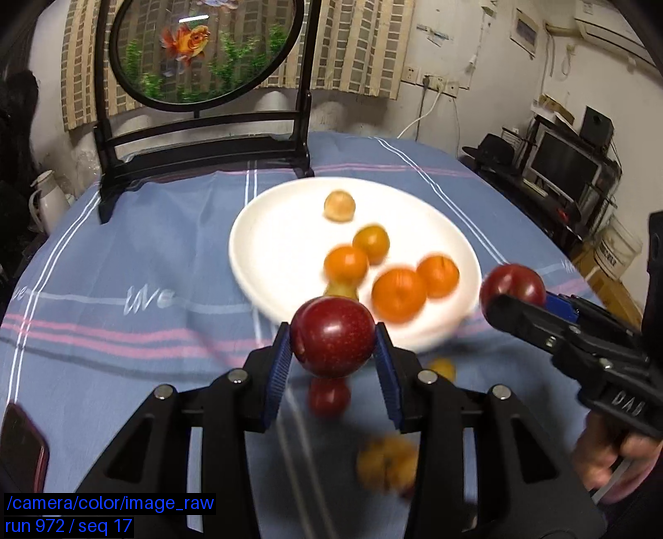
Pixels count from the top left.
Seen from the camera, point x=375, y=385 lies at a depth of 17.0 centimetres.
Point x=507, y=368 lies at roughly 18.0 centimetres from the camera.
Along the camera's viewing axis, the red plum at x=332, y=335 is 9.5 centimetres out.
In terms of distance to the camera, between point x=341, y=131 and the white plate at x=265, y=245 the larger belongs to point x=341, y=131.
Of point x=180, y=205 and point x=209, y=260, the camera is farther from point x=180, y=205.
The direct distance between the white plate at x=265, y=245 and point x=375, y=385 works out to 16.7 centimetres.
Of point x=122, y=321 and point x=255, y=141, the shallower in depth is point x=122, y=321.
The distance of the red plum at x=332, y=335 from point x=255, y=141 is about 37.1 centimetres.
